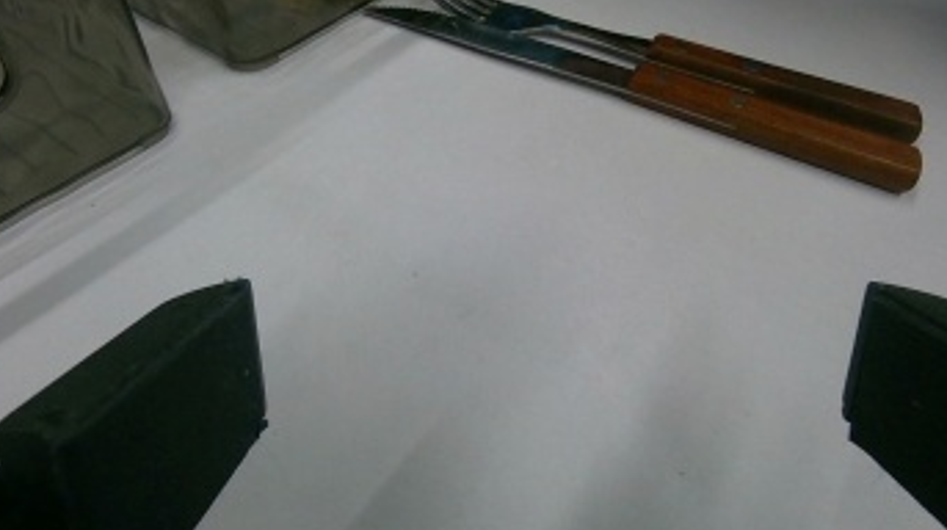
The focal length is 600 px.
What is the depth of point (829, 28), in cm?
26.7
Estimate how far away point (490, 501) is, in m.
0.128
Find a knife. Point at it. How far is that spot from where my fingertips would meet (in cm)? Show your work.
Where the fingertips would meet: at (550, 301), depth ≈ 11.4 cm
Knife: at (846, 150), depth ≈ 19.7 cm
Forward = object depth - fingertip depth = 19.7 - 11.4 = 8.3 cm
Right of the fingertips ≈ 10.5 cm
Down from the fingertips ≈ -4.4 cm
Total distance = √(forward² + right² + down²) = √(8.3² + 10.5² + (-4.4)²) = 14.1 cm
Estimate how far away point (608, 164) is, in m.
0.198
